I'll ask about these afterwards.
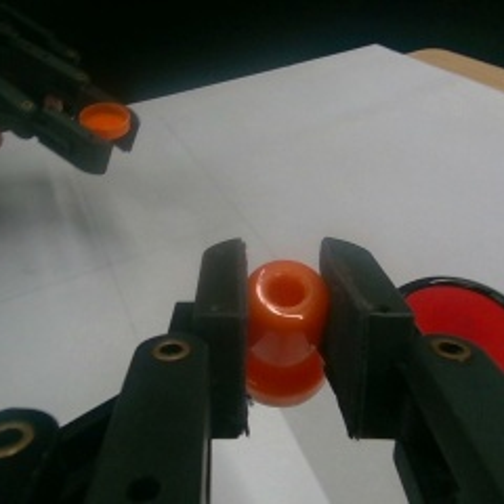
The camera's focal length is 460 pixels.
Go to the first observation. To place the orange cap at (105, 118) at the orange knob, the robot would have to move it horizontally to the right in the image.
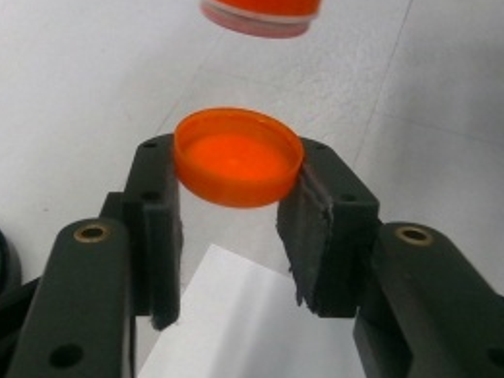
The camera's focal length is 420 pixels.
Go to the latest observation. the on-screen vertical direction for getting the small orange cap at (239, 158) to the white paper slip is down
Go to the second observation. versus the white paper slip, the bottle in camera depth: closer
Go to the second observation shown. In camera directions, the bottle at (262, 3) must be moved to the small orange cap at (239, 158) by 0.2 centimetres to the left, 2.7 centimetres down and 2.4 centimetres forward.
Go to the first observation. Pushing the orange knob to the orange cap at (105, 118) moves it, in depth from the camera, farther
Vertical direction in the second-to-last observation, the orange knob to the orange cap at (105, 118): up.
